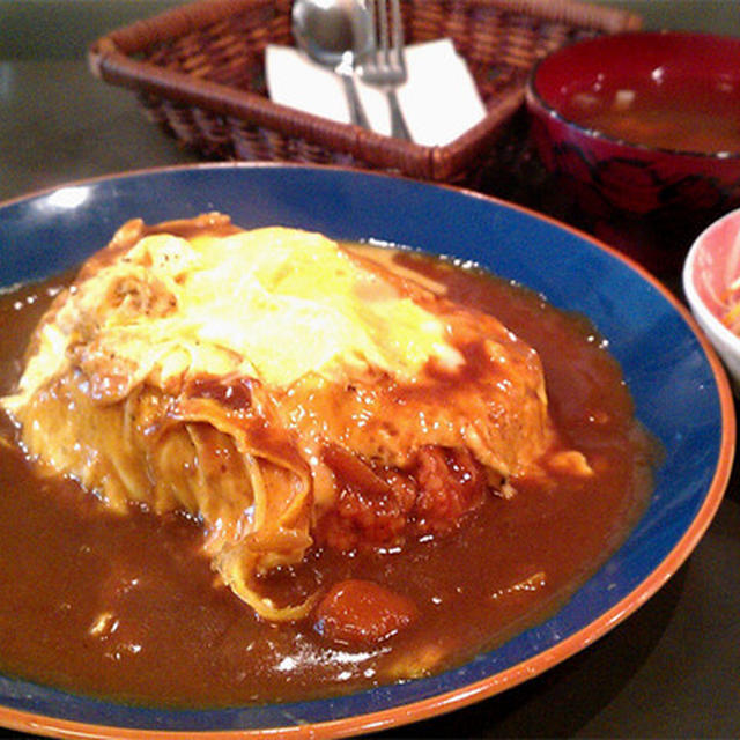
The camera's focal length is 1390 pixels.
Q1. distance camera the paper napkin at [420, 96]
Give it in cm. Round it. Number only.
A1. 81

